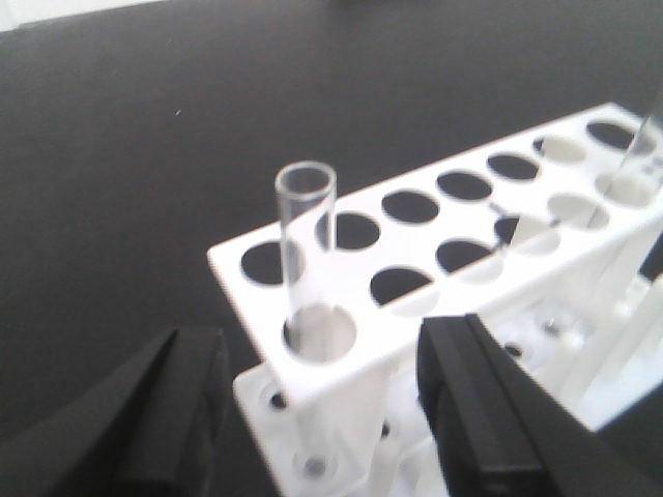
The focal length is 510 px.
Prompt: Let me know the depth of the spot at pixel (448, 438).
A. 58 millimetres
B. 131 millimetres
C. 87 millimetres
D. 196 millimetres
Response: C.

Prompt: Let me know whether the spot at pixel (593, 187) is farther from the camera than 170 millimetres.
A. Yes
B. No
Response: A.

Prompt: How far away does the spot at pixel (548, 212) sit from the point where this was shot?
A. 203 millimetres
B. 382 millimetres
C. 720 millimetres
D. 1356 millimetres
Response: A.

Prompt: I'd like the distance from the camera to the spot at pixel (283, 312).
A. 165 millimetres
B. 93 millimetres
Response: A.

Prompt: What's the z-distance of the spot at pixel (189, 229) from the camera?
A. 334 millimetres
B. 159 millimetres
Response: A.

